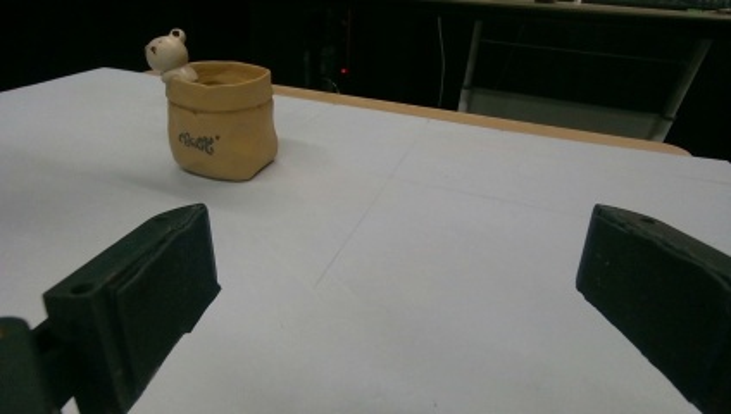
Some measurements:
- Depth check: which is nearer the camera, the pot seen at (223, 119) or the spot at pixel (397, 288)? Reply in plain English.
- Looking at the pot seen at (223, 119) and the spot at pixel (397, 288), the camera sits closer to the spot at pixel (397, 288).
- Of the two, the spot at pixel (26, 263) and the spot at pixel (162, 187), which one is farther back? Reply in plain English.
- Of the two, the spot at pixel (26, 263) and the spot at pixel (162, 187), the farther is the spot at pixel (162, 187).
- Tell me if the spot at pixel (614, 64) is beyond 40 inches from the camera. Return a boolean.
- true
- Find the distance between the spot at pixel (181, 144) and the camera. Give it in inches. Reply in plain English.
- The camera depth at the spot at pixel (181, 144) is 11.3 inches.
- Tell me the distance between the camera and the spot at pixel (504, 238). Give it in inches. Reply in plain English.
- The depth of the spot at pixel (504, 238) is 9.7 inches.
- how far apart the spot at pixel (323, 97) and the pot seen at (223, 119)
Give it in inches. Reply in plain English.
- The Euclidean distance from the spot at pixel (323, 97) to the pot seen at (223, 119) measures 11.9 inches.
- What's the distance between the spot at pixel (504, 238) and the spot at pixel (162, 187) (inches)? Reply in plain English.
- Measured point to point, the spot at pixel (504, 238) and the spot at pixel (162, 187) are 9.9 inches apart.
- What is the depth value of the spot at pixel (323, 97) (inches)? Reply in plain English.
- The spot at pixel (323, 97) is at a depth of 21.7 inches.
